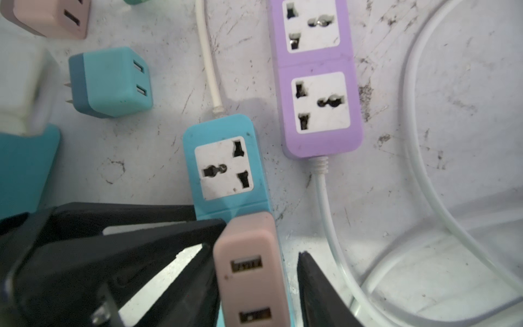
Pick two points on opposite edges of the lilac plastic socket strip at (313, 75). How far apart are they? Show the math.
True span ≈ 5.1 cm
Edge pixels: (275, 80), (355, 70)
Apparent span = √((355 - 275)² + (80 - 70)²) = 81 px
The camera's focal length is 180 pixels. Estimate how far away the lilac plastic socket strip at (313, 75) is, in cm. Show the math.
Distance = focal length · true span / apparent span = 180 · 5.1 / 81 = 11.3 cm
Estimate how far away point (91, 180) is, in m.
0.159
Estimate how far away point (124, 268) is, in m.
0.073
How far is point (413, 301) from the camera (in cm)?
13.8
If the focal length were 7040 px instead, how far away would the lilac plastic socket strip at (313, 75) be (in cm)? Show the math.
Distance = focal length · true span / apparent span = 7040 · 5.1 / 81 = 443.3 cm
